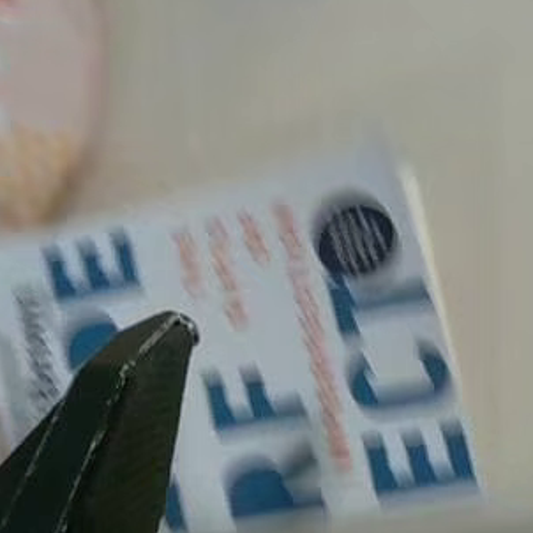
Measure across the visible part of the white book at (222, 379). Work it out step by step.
True size ≈ 13.8 cm
Endpoints: (183, 195), (253, 518)
Size in pixels = √((253 − 183)² + (518 − 195)²) = 330 px
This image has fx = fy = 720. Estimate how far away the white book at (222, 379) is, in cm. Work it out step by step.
Distance from the camera = focal length × true size / size in pixels = 720 × 13.8 / 330 = 30.1 cm
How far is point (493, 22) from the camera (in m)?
0.37
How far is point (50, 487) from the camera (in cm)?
6.9
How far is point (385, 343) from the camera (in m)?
0.28
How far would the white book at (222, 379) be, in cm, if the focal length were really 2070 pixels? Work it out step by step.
Distance from the camera = focal length × true size / size in pixels = 2070 × 13.8 / 330 = 86.6 cm
